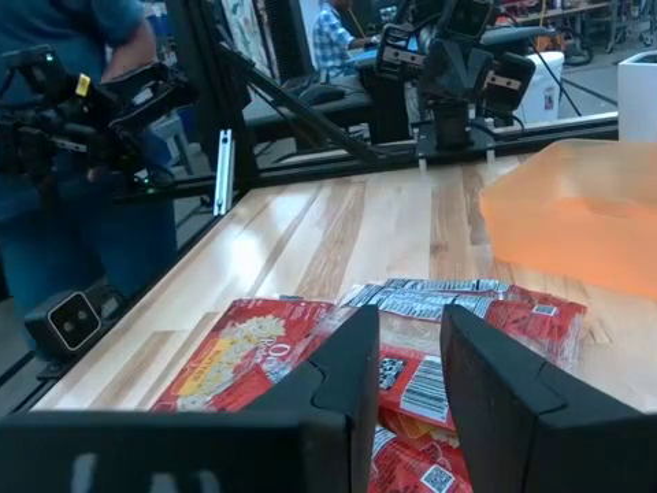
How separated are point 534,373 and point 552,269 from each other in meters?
0.353

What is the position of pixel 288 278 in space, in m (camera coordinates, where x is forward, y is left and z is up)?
(0.487, 0.042, -0.035)

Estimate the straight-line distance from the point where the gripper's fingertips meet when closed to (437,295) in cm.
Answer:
20.5

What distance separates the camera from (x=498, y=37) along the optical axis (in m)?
0.549

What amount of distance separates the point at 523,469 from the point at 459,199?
0.560 m

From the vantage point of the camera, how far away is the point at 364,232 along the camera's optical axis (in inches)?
21.93

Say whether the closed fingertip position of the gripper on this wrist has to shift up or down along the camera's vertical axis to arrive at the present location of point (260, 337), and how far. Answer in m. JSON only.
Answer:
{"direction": "down", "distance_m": 0.050}

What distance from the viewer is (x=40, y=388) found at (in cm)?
41.3

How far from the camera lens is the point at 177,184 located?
896 millimetres

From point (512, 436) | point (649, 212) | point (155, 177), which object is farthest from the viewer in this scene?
point (155, 177)

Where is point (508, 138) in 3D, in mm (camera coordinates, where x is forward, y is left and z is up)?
(709, -297, 177)

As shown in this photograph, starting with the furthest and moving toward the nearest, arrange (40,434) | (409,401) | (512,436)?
(409,401)
(512,436)
(40,434)

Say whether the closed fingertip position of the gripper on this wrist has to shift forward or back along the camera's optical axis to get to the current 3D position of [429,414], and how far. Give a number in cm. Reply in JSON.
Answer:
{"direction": "forward", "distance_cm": 11.2}

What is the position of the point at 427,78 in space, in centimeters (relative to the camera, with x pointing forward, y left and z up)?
(53.6, -12.2, 20.5)

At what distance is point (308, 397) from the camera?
2.49 inches

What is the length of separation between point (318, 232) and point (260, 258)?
85 mm

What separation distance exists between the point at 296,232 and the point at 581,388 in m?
0.551

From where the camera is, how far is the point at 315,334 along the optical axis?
12.70 inches

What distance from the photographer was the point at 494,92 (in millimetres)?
537

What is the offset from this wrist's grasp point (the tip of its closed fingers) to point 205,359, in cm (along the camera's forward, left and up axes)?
(22.9, 10.9, -6.5)

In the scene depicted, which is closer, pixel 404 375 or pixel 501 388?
pixel 501 388

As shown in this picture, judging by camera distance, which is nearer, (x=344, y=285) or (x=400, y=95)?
(x=344, y=285)

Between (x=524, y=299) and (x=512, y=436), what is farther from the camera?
(x=524, y=299)

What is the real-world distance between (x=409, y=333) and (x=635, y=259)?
0.186m

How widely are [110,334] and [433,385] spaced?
0.358 meters

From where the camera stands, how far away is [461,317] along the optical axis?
0.095 metres

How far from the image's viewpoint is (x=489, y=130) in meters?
0.721
